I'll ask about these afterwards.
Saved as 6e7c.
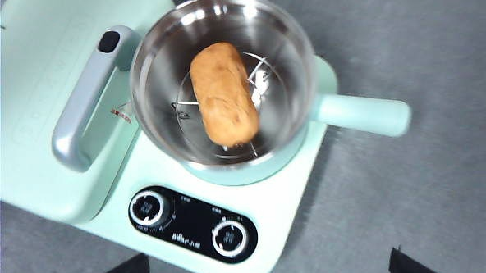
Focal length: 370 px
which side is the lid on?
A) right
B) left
B
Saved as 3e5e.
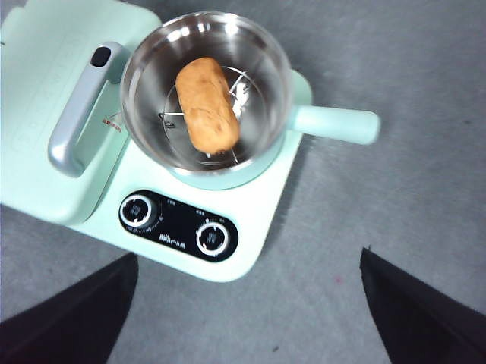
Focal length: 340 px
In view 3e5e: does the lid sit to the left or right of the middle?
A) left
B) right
A
